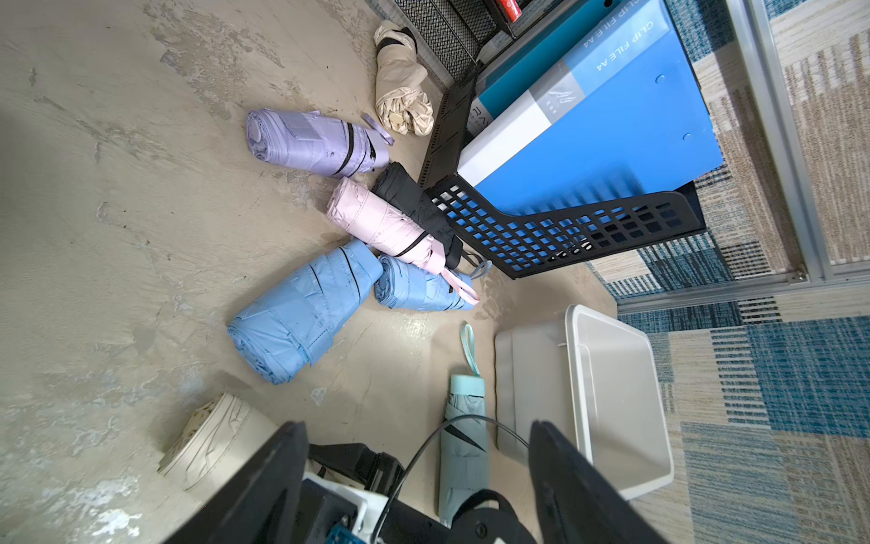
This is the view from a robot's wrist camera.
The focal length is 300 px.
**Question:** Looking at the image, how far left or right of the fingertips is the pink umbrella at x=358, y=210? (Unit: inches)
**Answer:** Should be 2.7 in left.

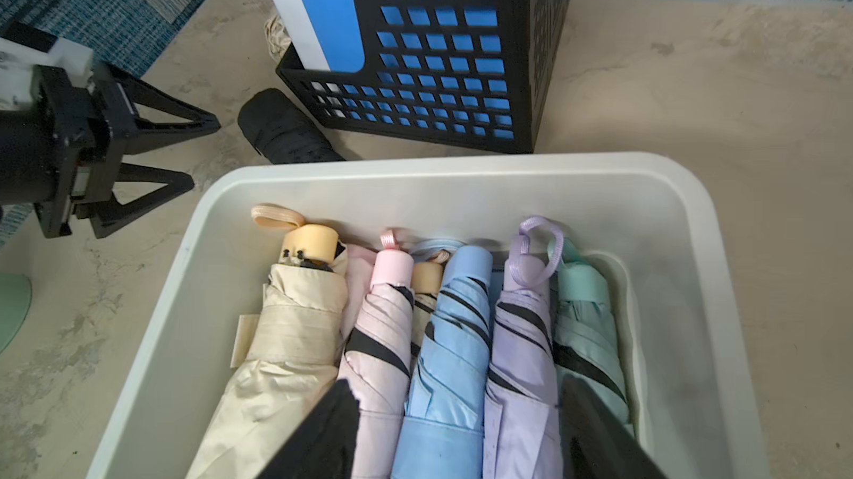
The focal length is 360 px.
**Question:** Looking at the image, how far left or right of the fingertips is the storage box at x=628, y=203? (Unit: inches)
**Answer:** Should be 3.6 in right.

